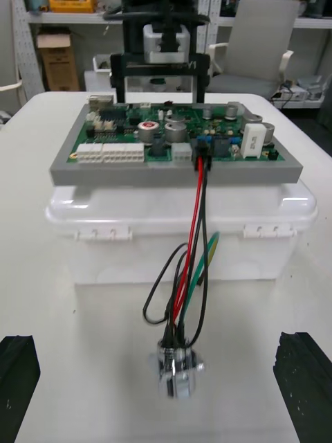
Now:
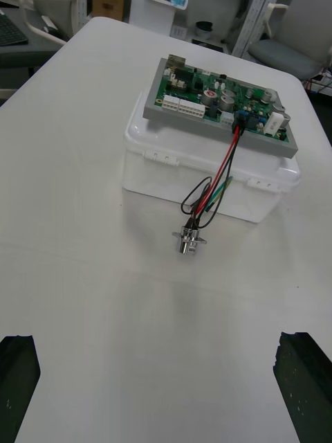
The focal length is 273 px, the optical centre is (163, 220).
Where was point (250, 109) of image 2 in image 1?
[213, 132]
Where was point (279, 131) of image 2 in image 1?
[264, 148]
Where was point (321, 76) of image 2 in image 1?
[280, 93]
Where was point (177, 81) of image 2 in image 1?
[102, 123]
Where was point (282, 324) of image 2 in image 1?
out of view
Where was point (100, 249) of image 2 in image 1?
[40, 409]
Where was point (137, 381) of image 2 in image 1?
out of view
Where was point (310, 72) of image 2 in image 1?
[268, 92]
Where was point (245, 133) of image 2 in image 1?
[215, 166]
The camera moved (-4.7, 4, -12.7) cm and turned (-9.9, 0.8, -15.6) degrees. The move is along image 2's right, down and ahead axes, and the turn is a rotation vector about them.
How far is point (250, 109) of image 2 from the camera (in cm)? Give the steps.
Same point in image 1: (213, 132)
Lens distortion: small
With the camera's turn undone = (213, 132) rotated by (9.9, -0.8, 15.6) degrees = (242, 95)
Parallax in y = 95 - 109 = -14 px
Pixels from centre = 95 - 220 = -125 px
Depth = (focal length × move down - pixels from centre × move ahead) / parallax = (273 × 4 - (-125) × (-12.7)) / (-14) = (1092 - 1587.5) / (-14) = -495.5 / (-14) = 35.4 cm
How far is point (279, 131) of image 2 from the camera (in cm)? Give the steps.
Same point in image 1: (264, 148)
Lens distortion: small
With the camera's turn undone = (264, 148) rotated by (9.9, -0.8, 15.6) degrees = (288, 128)
Parallax in x = 288 - 279 = 9 px, too small to triangulate
Depth ≈ 34.8 cm
